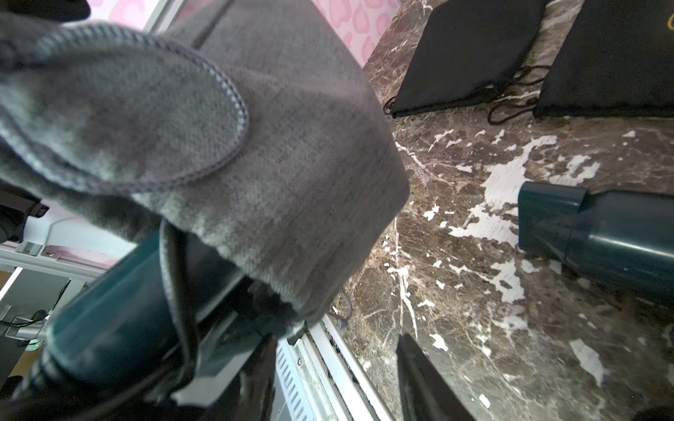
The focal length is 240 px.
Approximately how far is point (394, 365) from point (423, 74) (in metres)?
0.44

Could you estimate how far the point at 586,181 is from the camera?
221 mm

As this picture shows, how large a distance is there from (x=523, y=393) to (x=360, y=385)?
0.17 meters

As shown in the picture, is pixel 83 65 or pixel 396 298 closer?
pixel 83 65

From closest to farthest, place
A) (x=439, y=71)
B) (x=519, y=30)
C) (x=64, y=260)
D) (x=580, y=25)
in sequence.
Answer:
(x=580, y=25), (x=519, y=30), (x=439, y=71), (x=64, y=260)

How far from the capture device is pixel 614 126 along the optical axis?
0.22 m

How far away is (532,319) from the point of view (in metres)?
0.21

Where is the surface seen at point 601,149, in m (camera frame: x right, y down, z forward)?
(0.252, -0.055, 0.222)

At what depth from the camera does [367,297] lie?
1.104 ft

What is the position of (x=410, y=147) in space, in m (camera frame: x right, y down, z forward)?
(0.128, -0.101, 0.397)

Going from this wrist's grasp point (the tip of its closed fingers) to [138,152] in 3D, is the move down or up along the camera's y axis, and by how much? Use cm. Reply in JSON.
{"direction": "up", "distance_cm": 6.6}

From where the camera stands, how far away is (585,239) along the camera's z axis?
16.4cm

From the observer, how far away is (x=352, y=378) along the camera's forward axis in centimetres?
30.4

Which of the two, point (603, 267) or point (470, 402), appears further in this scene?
point (470, 402)

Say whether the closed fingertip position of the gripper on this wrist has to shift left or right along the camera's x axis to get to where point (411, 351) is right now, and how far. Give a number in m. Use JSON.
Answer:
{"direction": "right", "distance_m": 0.026}

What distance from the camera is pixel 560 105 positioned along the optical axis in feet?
0.81

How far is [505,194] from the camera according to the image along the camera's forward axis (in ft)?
0.87

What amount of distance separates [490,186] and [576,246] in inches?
4.83

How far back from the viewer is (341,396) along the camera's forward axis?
11.96 inches

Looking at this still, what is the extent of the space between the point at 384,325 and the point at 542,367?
0.15 metres

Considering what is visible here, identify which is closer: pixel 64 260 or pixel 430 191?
pixel 430 191

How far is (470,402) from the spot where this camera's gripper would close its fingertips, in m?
0.20

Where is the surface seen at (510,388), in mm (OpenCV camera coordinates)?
(150, 141, 200)

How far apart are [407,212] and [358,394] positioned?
0.23 m

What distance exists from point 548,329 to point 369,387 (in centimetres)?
19.4

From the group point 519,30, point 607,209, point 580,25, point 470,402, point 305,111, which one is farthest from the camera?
point 519,30

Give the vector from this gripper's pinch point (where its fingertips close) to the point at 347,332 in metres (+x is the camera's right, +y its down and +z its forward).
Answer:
(0.018, 0.110, 0.240)
